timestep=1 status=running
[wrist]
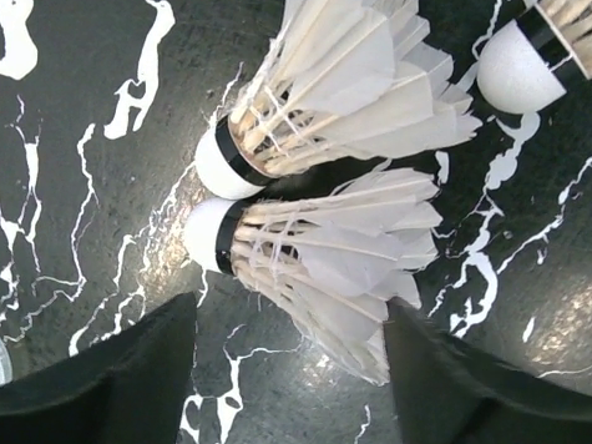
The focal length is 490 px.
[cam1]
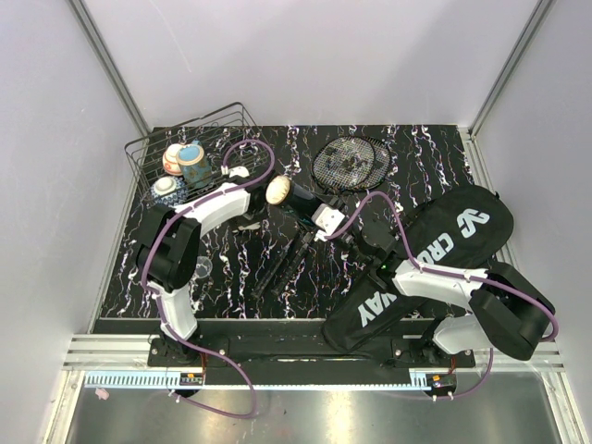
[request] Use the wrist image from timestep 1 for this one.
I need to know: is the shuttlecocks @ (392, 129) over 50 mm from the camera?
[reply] Yep.
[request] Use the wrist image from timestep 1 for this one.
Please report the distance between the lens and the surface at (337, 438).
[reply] 200 mm.
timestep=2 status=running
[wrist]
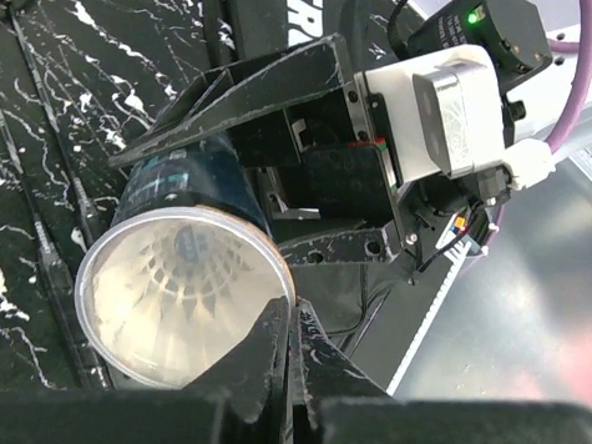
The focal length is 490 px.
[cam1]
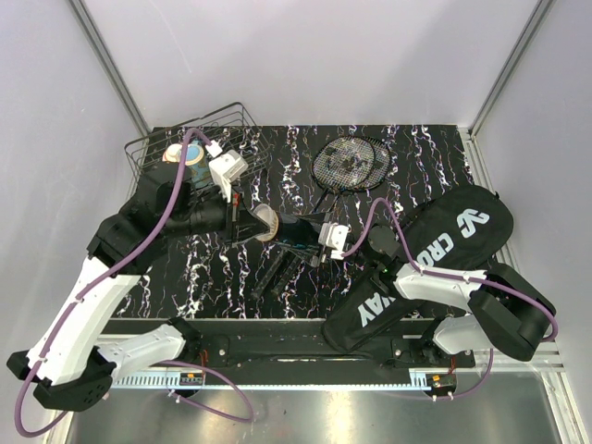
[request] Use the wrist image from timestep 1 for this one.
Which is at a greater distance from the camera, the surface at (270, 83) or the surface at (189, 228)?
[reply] The surface at (189, 228).
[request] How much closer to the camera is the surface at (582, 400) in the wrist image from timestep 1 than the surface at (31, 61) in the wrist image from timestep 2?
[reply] 411 mm.
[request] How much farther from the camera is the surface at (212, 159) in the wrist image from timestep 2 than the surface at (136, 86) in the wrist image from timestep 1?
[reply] 52 mm.
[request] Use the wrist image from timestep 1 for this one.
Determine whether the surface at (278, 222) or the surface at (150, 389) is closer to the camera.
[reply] The surface at (150, 389).
